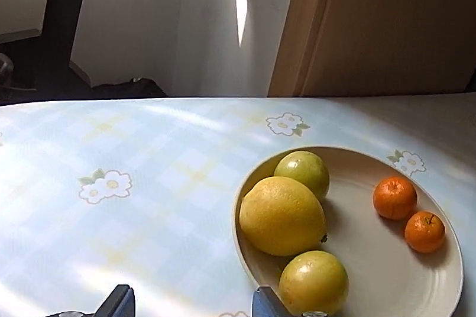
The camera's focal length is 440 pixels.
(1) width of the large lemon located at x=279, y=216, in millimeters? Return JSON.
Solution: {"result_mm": 60}
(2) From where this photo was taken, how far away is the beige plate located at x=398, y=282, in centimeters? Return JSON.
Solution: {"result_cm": 32.0}
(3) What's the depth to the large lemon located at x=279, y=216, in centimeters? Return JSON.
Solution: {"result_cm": 29.1}
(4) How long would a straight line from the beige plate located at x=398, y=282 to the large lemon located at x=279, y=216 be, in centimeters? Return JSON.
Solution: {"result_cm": 12.2}
